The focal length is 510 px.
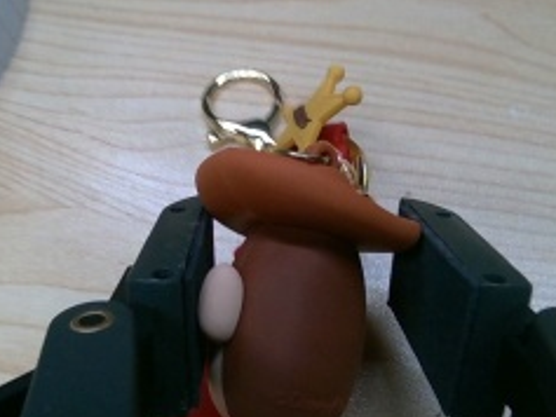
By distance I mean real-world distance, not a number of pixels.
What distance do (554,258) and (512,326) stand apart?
6.0 centimetres

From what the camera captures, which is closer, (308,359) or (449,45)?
(308,359)

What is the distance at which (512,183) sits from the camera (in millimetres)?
133

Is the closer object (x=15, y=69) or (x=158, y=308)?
(x=158, y=308)

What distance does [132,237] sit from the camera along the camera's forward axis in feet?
0.432

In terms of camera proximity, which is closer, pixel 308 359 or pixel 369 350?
pixel 308 359

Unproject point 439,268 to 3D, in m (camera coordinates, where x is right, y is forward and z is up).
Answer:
(0.026, 0.083, -0.010)

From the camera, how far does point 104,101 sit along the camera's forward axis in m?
0.153

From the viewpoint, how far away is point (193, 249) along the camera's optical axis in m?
0.084

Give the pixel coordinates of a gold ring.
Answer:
[238, 101]

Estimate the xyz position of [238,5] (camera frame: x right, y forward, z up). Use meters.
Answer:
(-0.013, 0.168, 0.066)

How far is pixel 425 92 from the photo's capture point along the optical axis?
0.148m

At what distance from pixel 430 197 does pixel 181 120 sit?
7.3 cm

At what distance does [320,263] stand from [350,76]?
85 mm

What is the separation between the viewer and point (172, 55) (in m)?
0.160

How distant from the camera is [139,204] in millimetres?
136

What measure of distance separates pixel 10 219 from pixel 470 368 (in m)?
0.120

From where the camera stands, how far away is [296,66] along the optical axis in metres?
0.155
